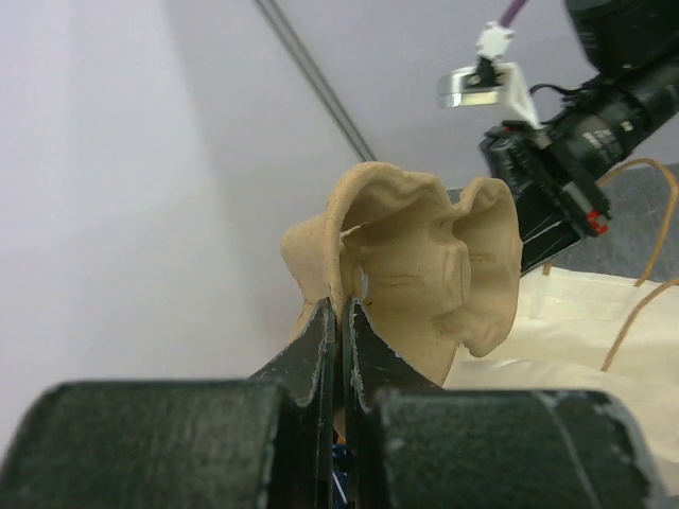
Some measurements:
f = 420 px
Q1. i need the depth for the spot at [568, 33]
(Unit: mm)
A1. Maybe 646 mm.

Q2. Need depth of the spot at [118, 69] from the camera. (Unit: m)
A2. I'd estimate 0.603 m.

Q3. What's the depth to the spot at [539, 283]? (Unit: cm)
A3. I'd estimate 36.0 cm.

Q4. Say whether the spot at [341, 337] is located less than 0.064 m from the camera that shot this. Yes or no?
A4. no

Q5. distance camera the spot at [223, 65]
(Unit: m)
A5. Approximately 0.739 m.

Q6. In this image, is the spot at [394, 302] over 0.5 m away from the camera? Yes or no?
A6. no

